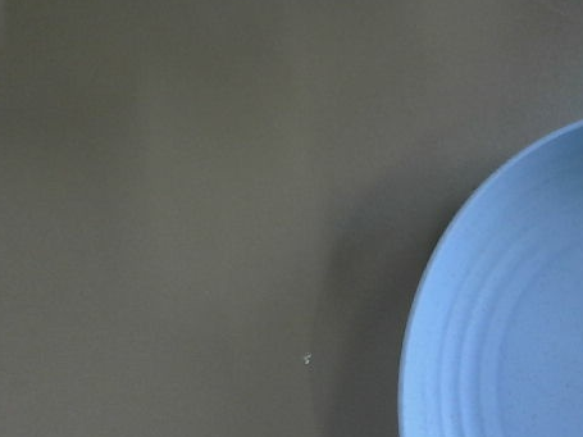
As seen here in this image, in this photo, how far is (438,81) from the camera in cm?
25.6

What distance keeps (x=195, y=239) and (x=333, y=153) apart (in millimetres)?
67

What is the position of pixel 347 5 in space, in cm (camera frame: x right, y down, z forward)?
(2.5, -9.4, 25.9)

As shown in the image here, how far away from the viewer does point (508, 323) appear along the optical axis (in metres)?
0.237

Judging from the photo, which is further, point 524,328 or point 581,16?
point 581,16

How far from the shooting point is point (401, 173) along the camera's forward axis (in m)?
0.250

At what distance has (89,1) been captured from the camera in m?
0.255

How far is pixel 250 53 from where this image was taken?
0.835 ft

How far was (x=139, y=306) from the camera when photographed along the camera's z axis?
0.784ft

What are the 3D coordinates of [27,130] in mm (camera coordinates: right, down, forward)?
(-106, -36, 247)

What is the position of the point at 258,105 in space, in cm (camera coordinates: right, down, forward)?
(-1.4, -4.8, 25.2)

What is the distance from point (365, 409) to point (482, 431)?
4.6cm

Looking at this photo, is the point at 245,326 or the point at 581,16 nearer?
the point at 245,326

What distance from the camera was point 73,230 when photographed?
24.2 cm

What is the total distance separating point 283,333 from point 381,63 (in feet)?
0.401

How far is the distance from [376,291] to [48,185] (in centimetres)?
13.8

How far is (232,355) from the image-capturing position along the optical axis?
0.780 feet

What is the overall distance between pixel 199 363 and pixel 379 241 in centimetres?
8.6

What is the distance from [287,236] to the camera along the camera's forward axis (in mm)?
245

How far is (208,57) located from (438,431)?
0.579 feet
